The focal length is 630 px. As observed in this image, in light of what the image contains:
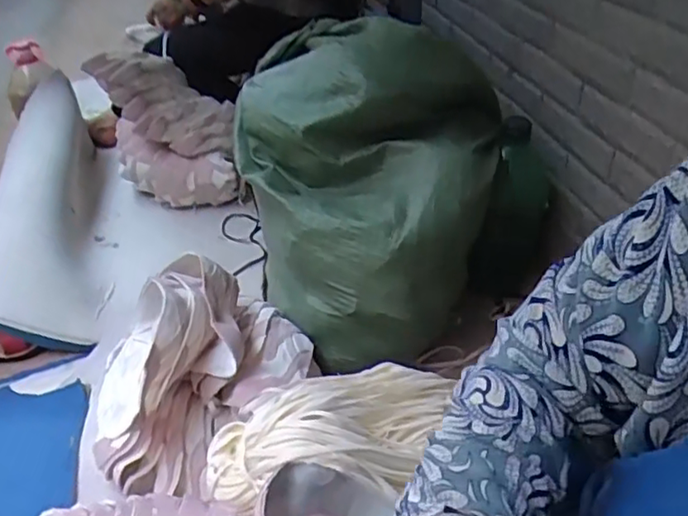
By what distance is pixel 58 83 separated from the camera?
178.3 centimetres

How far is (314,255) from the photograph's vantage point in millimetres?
982

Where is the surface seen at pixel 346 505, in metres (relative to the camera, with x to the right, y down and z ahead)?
(0.003, 0.256, 0.650)

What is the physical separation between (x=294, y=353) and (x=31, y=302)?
0.737 metres

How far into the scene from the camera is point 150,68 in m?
1.551

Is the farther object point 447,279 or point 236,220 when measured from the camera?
point 236,220

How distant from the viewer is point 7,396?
113.1 centimetres

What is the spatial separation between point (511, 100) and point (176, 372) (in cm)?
93.0

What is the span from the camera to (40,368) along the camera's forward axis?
118.4cm

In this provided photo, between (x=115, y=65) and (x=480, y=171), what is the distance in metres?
0.933

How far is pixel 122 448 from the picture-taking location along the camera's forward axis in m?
0.905

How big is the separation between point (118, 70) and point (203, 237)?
44.5 cm

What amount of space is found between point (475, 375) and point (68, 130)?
1.668 metres

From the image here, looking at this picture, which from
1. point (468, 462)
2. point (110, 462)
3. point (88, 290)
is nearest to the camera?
point (468, 462)

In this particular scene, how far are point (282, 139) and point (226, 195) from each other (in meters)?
0.627

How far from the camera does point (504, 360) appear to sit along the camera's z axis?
33.6 cm

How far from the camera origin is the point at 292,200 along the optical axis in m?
1.013

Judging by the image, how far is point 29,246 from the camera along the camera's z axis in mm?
1428

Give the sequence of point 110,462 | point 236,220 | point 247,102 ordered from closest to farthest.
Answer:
point 110,462 < point 247,102 < point 236,220

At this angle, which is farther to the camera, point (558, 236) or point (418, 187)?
point (558, 236)

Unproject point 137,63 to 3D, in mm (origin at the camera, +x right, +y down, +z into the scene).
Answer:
(-489, -462, 1493)

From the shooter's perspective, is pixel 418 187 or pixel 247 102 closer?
pixel 418 187

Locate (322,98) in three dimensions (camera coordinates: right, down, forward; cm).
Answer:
(-3.6, -26.5, 104.7)
